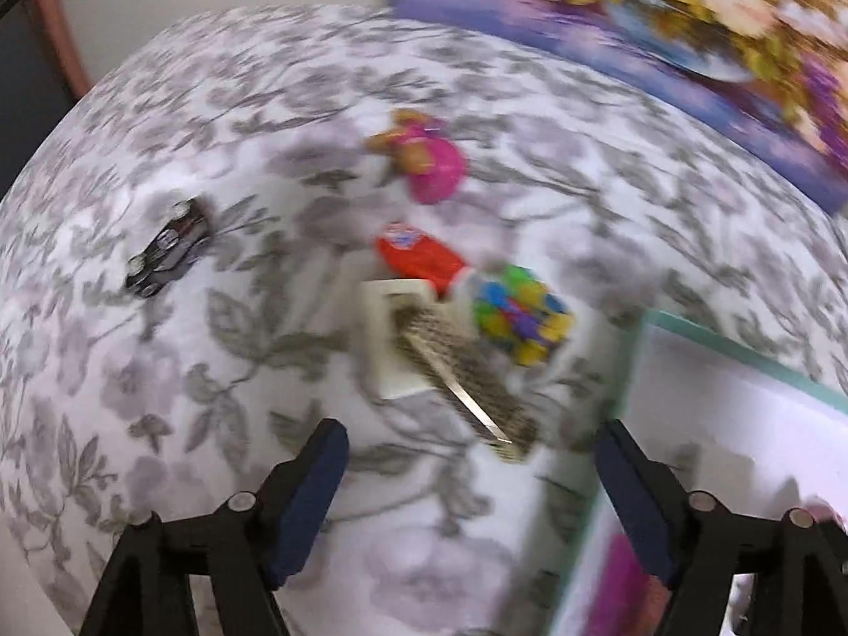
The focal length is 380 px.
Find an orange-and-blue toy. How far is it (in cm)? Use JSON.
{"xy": [516, 309], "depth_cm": 17.1}
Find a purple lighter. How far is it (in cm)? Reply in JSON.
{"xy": [624, 580], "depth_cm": 14.8}
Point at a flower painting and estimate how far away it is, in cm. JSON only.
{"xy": [693, 30], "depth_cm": 23.8}
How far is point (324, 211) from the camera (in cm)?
22.0
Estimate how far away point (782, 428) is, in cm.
19.0
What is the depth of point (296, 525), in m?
0.071
